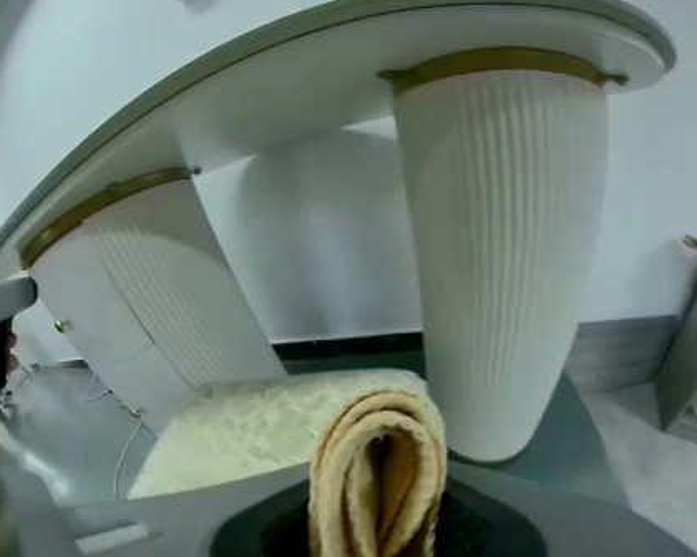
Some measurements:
(1) At what distance from the camera does the surface at x=400, y=332 appear in inches? No need to be exact.
Solution: 33
(2) Need depth of the cream patterned seat near x=256, y=428 from the camera. Give it in inches. No need to be exact.
Solution: 9
(3) Tell which is farther away: the surface at x=307, y=169 or the surface at x=334, y=309.
Solution: surface at x=334, y=309
(4) please estimate depth for the surface at x=272, y=385
Give it in inches. No need to be exact.
Solution: 11
